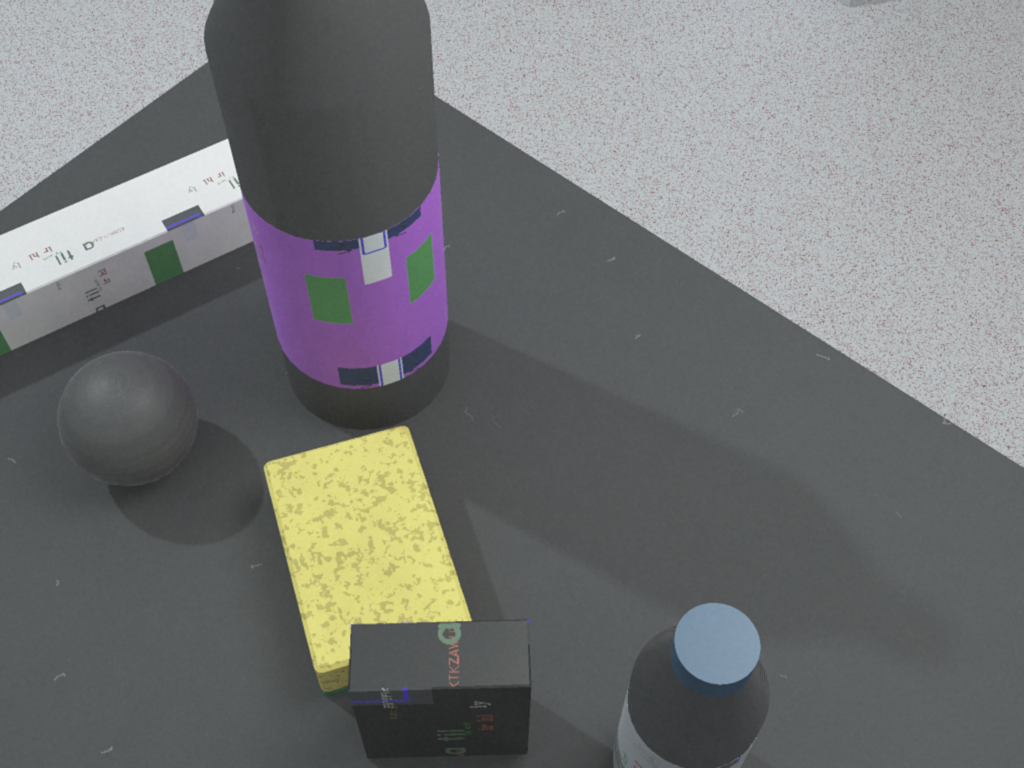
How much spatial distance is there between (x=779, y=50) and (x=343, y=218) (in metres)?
1.577

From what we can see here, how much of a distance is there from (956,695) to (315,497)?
31.3cm

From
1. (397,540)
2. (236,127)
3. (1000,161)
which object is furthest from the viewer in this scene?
(1000,161)

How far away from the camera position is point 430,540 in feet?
1.976

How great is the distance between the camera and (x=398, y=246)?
56.1cm

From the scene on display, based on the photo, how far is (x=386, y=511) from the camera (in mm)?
610

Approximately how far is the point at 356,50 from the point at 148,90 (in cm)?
155.1

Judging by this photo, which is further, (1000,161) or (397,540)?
(1000,161)

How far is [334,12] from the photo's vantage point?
1.523 ft

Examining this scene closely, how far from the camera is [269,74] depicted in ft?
1.558

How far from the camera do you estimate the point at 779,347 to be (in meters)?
0.705

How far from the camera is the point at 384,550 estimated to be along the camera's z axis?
1.967ft

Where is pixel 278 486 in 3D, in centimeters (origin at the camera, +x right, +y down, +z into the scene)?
(-11.2, 4.9, 61.7)

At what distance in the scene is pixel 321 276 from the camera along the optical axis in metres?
0.565

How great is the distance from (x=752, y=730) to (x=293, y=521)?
240mm

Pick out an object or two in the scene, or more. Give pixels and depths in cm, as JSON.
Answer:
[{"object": "box", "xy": [441, 687], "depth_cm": 50.7}, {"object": "sponge", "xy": [361, 544], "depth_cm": 60.1}]

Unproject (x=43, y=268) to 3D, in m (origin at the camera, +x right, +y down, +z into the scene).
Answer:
(-0.248, -0.061, 0.682)

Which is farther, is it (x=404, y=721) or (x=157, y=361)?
(x=157, y=361)
